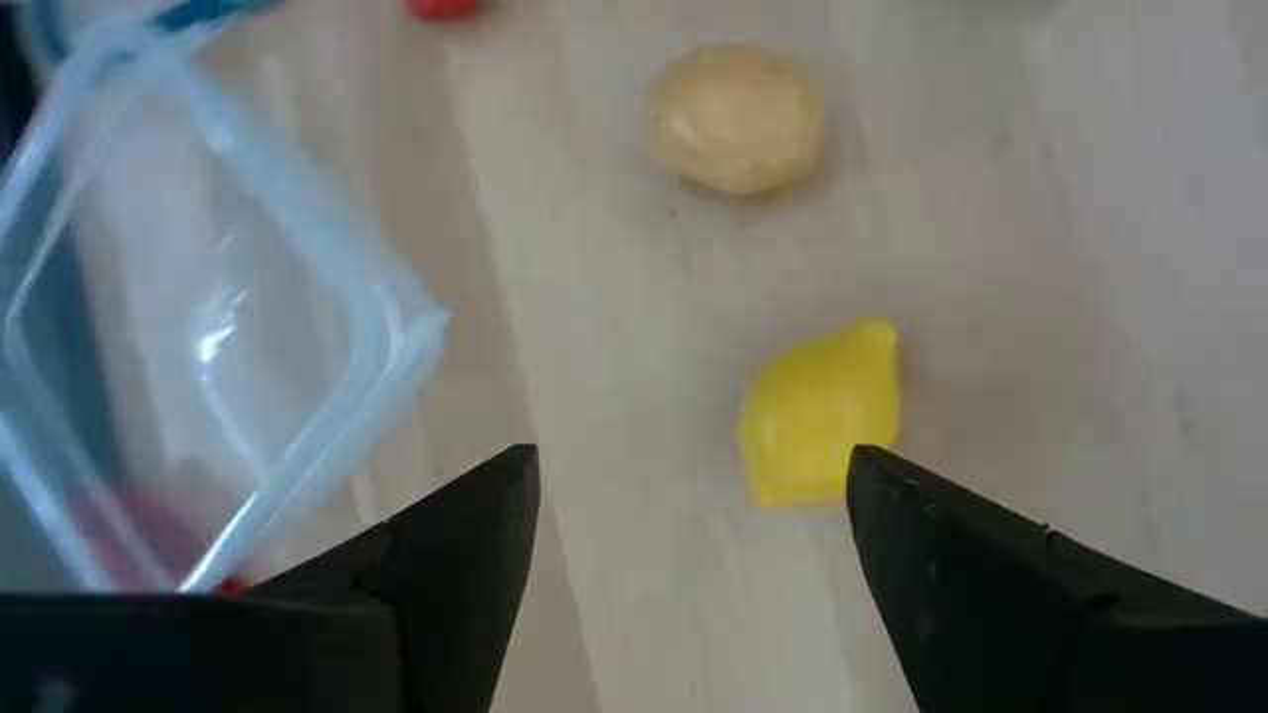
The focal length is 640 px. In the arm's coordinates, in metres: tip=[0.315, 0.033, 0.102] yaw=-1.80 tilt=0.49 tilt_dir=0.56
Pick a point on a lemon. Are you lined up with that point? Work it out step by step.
Lemon: pixel (821, 412)
Where the gripper would land: (772, 429)
Error right in the image ≈ 0.013 m
Error up in the image ≈ 0.005 m
Image right, in the arm's axes = (cos(yaw), sin(yaw)) = (cos(-1.80), sin(-1.80)) = (-0.227, -0.974)
Image up, in the arm's axes = (-sin(yaw), cos(yaw)) = (0.974, -0.227)
Move = error right * image right + error up * image up = 0.013 * (-0.227, -0.974) + 0.005 * (0.974, -0.227) = (0.002, -0.014) m
New position = tip + move = (0.315, 0.033) + (0.002, -0.014) = (0.317, 0.019) m
Length of the move = sqrt(0.002^2 + (-0.014)^2) = 0.014 m
Lined up (within 0.02 m)? 0.014 < 0.02, so yes
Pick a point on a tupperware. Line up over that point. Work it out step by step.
Tupperware: pixel (179, 315)
Where the gripper would land: (772, 429)
Error right in the image ≈ -0.286 m
Error up in the image ≈ 0.041 m
Image right, in the arm's axes = (cos(yaw), sin(yaw)) = (cos(-1.80), sin(-1.80)) = (-0.227, -0.974)
Image up, in the arm's axes = (-sin(yaw), cos(yaw)) = (0.974, -0.227)
Move = error right * image right + error up * image up = -0.286 * (-0.227, -0.974) + 0.041 * (0.974, -0.227) = (0.105, 0.269) m
New position = tip + move = (0.315, 0.033) + (0.105, 0.269) = (0.420, 0.302) m
Length of the move = sqrt(0.105^2 + 0.269^2) = 0.289 m
Lined up to begin with (within 0.02 m)? 0.289 >= 0.02, so no
